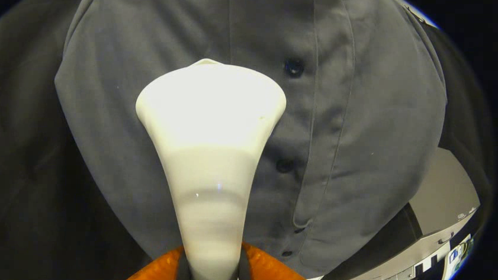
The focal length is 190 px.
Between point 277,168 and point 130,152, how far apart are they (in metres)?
0.161

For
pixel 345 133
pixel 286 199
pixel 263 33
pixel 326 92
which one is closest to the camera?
pixel 263 33

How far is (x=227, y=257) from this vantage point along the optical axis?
95 millimetres

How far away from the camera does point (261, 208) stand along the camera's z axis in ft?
0.740

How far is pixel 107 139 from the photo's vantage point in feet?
0.564

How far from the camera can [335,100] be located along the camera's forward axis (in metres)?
0.170

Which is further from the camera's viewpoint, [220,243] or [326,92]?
[326,92]

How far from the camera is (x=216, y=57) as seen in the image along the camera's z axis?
0.146 metres

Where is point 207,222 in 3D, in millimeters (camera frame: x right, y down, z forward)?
(-23, 54, 100)

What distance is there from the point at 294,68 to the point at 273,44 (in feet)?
0.096

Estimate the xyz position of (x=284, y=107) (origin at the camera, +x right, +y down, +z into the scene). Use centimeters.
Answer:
(3.1, -3.2, 16.3)

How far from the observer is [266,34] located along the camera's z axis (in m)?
0.138

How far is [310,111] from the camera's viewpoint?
17.3 cm

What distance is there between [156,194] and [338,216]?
0.245 m

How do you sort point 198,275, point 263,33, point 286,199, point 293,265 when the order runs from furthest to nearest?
point 293,265, point 286,199, point 263,33, point 198,275

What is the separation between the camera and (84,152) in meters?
0.173

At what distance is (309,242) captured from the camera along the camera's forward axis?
0.247 meters

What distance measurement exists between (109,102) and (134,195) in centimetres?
13.4

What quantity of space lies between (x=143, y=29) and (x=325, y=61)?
0.537ft

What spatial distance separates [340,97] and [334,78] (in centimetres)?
2.1

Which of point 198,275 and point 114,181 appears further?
point 114,181

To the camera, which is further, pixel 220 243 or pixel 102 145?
pixel 102 145

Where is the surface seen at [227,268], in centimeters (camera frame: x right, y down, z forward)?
(-0.9, 8.8, 9.2)
